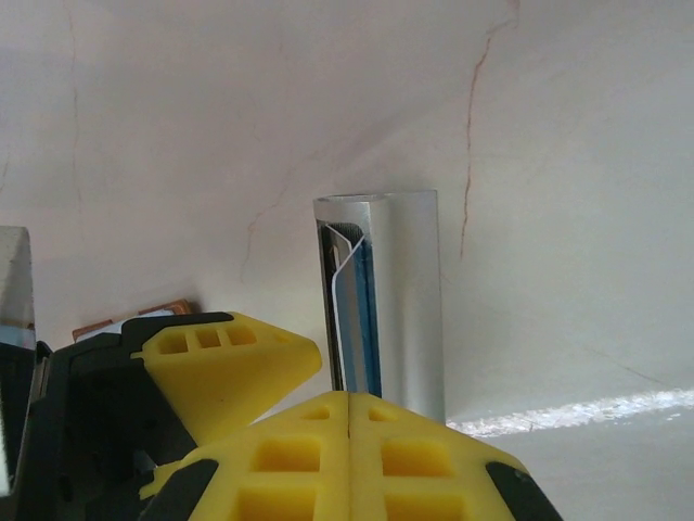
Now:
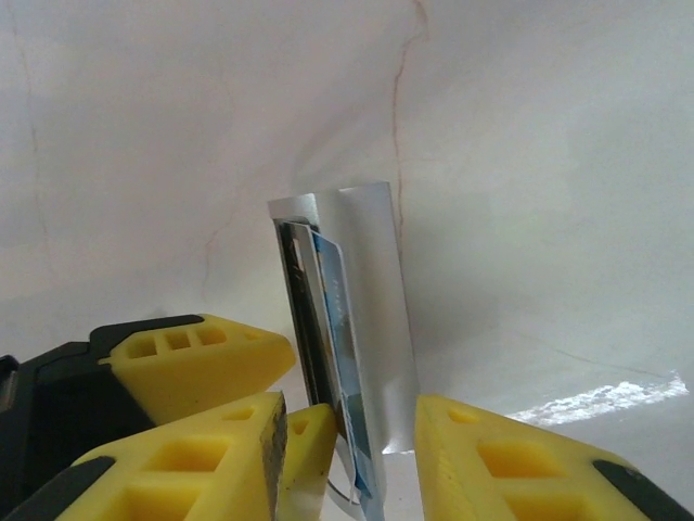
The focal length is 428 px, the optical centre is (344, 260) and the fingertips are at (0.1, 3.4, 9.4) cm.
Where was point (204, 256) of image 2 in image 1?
[245, 238]
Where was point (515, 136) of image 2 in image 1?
[605, 136]
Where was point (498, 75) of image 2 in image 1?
[594, 68]
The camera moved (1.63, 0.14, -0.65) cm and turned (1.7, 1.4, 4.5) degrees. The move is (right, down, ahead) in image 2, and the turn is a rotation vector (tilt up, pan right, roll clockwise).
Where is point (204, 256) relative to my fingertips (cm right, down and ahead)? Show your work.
Same point in image 1: (245, 238)
Lens distortion: small
Without the rotation = (245, 238) rotated by (-1.7, -1.4, -4.5) degrees = (233, 259)
Parallax in x = 233 - 204 = 29 px
Pixels from centre = 233 - 344 = -111 px
Depth = (focal length * move right - pixels from centre * move ahead) / parallax = (428 * 1.63 - (-111) * (-0.65)) / 29 = (697.64 - 72.15) / 29 = 625.49 / 29 = 21.6 cm
Right of the camera = (x - centre x) * depth / focal length = (204 - 344) * 21.6 / 428 = -7.1 cm
Down from the camera = (y - centre y) * depth / focal length = (256 - 260) * 21.6 / 428 = -0.2 cm
Offset = (right, down, depth) - fingertips = (-7.1, -0.2, 21.6) - (0.1, 3.4, 9.4) = (-7.2, -3.6, 12.2) cm
Would the fingertips close on that exact spot? no
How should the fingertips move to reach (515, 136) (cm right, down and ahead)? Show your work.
Same point in image 1: (605, 136)
Lens distortion: small
Without the rotation = (605, 136) rotated by (-1.7, -1.4, -4.5) degrees = (579, 132)
Parallax in x = 579 - 515 = 64 px
Pixels from centre = 579 - 344 = 235 px
Depth = (focal length * move right - pixels from centre * move ahead) / parallax = (428 * 1.63 - 235 * (-0.65)) / 64 = (697.64 - (-152.75)) / 64 = 850.39 / 64 = 13.3 cm
Right of the camera = (x - centre x) * depth / focal length = (515 - 344) * 13.3 / 428 = 5.3 cm
Down from the camera = (y - centre y) * depth / focal length = (136 - 260) * 13.3 / 428 = -3.9 cm
Offset = (right, down, depth) - fingertips = (5.3, -3.9, 13.3) - (0.1, 3.4, 9.4) = (5.2, -7.3, 3.9) cm
Would the fingertips close on that exact spot? no
